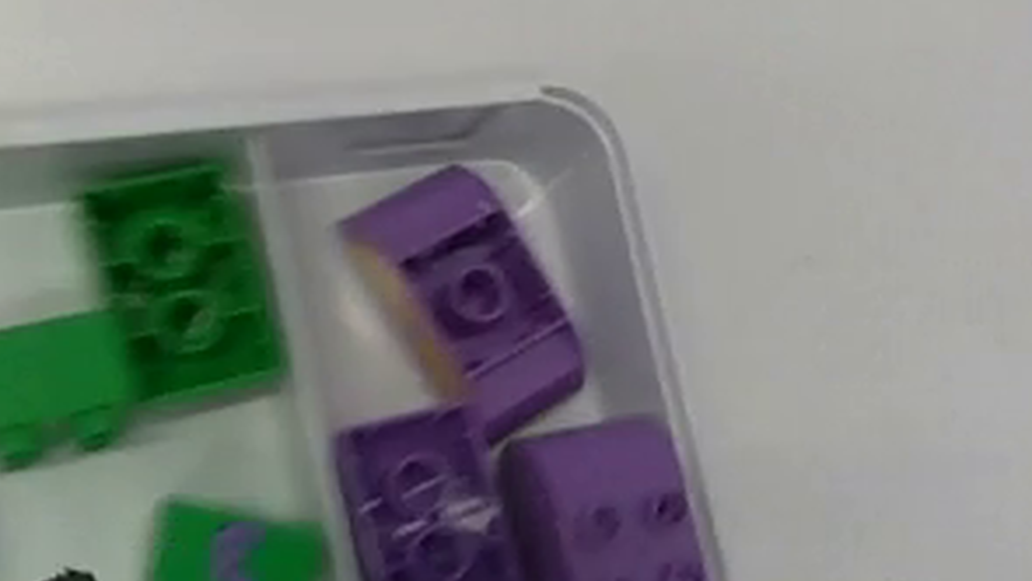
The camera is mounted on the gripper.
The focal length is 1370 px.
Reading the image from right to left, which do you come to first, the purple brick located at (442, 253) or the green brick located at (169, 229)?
The purple brick.
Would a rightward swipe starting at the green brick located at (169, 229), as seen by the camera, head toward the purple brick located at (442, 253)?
Yes.
